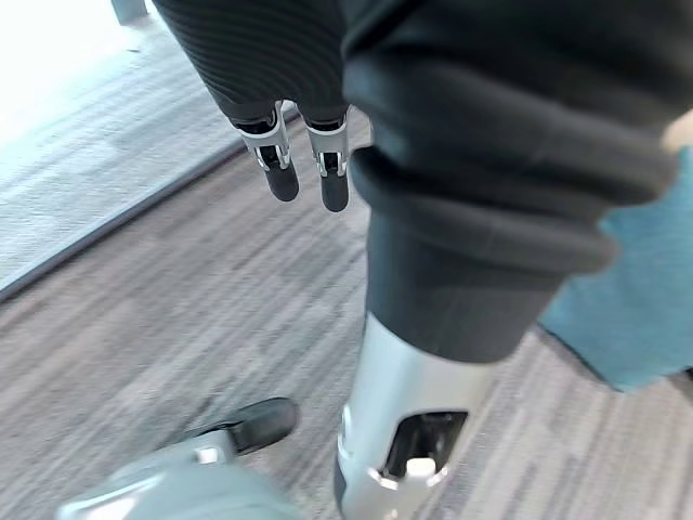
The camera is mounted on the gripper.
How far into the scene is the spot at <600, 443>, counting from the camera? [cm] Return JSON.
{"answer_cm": 62.6}
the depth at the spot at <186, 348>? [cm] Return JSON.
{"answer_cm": 52.3}
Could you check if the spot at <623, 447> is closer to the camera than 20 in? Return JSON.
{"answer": false}
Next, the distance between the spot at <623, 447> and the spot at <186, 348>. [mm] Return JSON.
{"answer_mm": 798}
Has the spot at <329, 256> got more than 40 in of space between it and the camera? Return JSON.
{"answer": false}
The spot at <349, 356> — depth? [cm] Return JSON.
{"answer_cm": 57.2}
